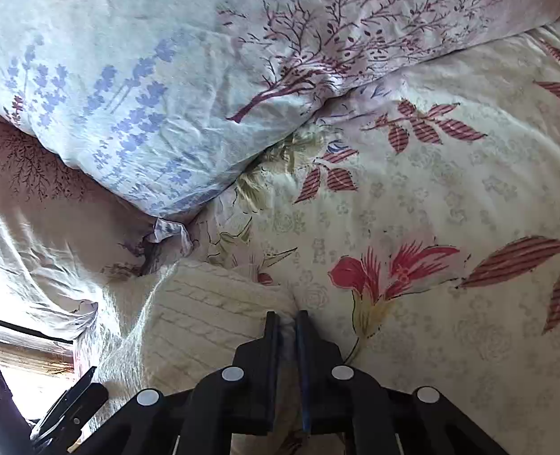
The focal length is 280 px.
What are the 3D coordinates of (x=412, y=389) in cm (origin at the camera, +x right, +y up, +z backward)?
(4.5, -5.4, -7.4)

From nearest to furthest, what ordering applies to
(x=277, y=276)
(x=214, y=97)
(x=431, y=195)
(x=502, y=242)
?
(x=502, y=242) → (x=431, y=195) → (x=214, y=97) → (x=277, y=276)

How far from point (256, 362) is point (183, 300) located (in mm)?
70

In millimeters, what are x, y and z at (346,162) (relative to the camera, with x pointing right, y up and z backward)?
(29, 29, -116)

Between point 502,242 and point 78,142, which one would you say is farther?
point 78,142

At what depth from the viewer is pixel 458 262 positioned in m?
0.08

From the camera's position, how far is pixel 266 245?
14.3 cm

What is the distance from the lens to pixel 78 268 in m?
0.18

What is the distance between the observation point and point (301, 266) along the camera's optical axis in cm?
12.5

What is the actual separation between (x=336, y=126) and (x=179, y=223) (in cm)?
12.7

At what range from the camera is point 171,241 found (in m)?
0.20

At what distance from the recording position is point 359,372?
7.1 centimetres

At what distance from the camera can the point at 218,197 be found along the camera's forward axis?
6.95 inches

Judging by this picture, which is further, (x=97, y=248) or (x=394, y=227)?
(x=97, y=248)

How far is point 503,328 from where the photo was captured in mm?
59

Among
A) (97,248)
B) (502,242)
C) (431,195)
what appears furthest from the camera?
(97,248)

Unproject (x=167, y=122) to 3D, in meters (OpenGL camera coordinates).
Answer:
(-0.055, 0.053, -0.122)

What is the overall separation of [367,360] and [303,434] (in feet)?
0.15

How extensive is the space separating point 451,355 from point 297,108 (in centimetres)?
12.2

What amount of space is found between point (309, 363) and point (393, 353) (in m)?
0.03

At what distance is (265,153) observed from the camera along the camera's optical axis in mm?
158

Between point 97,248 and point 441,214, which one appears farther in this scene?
point 97,248

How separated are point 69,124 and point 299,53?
13.2 centimetres
